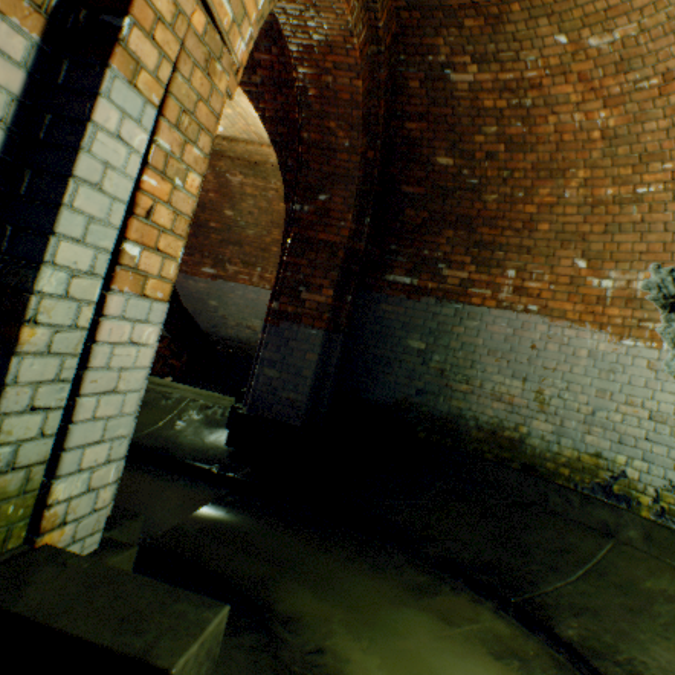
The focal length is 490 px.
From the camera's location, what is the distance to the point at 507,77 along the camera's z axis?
4582 millimetres

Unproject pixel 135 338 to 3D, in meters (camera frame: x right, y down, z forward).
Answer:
(-0.78, -0.01, 1.97)

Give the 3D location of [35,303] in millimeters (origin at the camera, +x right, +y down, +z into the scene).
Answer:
(-895, -112, 1526)

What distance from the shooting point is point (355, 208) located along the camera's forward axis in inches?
217

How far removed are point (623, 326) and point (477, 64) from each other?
299 centimetres

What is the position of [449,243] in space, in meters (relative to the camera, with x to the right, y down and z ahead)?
(1.37, -1.15, 5.75)

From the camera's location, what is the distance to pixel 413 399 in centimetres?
585

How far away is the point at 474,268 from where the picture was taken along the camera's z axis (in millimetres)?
5626

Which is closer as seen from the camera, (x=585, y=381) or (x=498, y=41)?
(x=498, y=41)

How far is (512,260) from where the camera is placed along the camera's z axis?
5.40 meters

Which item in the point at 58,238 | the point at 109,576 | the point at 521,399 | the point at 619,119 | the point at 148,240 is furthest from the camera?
the point at 521,399

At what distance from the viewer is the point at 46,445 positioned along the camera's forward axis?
68.7 inches

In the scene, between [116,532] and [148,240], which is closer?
[148,240]

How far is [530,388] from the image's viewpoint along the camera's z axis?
519cm

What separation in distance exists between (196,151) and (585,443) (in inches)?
176

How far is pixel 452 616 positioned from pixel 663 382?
276cm

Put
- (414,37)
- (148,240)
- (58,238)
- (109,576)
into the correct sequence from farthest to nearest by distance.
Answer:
(414,37)
(148,240)
(109,576)
(58,238)

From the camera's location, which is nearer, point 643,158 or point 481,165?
point 643,158

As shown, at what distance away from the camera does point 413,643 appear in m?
2.98

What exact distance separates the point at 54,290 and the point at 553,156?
4.87 metres

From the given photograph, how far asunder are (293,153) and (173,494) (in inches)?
162

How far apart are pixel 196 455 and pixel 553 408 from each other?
3.70 meters

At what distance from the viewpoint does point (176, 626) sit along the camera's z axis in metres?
1.50
